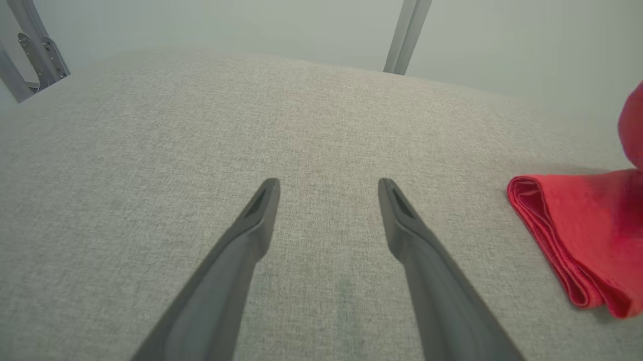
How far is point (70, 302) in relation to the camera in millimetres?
121

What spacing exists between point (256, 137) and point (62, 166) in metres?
0.15

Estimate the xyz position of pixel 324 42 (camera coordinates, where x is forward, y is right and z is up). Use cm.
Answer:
(66.4, 0.6, 35.5)

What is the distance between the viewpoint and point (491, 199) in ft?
0.67

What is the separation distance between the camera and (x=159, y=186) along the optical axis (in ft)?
0.57

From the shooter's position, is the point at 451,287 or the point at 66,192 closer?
the point at 451,287

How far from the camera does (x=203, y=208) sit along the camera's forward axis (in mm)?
166

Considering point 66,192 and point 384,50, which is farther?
point 384,50

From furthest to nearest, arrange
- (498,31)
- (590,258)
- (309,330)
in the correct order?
1. (498,31)
2. (590,258)
3. (309,330)

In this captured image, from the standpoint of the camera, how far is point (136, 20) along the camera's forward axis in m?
0.63

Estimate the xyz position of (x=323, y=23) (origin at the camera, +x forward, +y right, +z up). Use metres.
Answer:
(0.632, 0.005, 0.389)

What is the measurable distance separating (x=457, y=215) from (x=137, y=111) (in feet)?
1.00

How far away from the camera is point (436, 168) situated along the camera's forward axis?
0.22 metres

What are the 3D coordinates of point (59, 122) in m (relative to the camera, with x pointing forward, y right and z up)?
(0.215, -0.246, 0.047)

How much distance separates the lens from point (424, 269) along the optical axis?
2.65 inches

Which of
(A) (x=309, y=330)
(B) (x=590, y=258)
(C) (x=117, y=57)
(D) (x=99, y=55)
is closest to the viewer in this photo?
(A) (x=309, y=330)

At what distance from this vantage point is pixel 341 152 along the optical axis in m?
0.22

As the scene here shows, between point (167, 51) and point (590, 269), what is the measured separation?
52.7 cm

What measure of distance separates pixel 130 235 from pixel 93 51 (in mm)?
870

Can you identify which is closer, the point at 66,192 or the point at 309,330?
the point at 309,330

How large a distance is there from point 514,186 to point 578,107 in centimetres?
91.7

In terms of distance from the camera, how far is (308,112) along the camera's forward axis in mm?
261

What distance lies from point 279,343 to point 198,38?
775 mm
